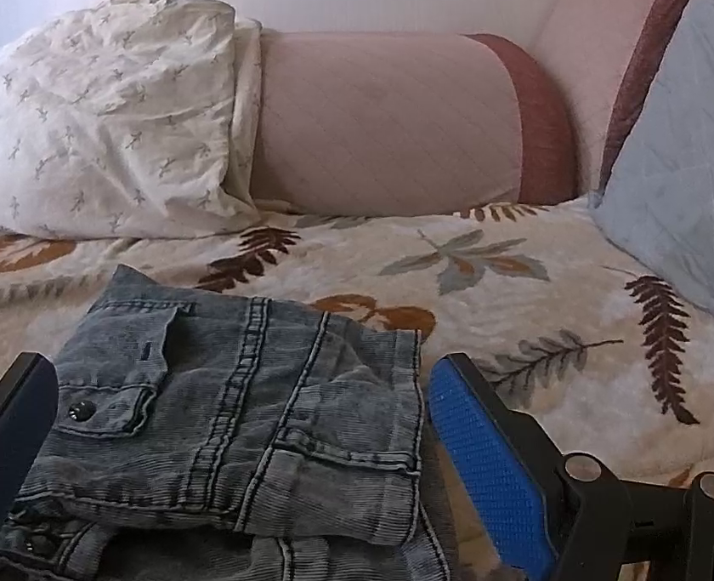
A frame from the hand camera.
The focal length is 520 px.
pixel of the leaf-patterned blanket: (538, 311)
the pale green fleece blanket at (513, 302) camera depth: no pale green fleece blanket in this image
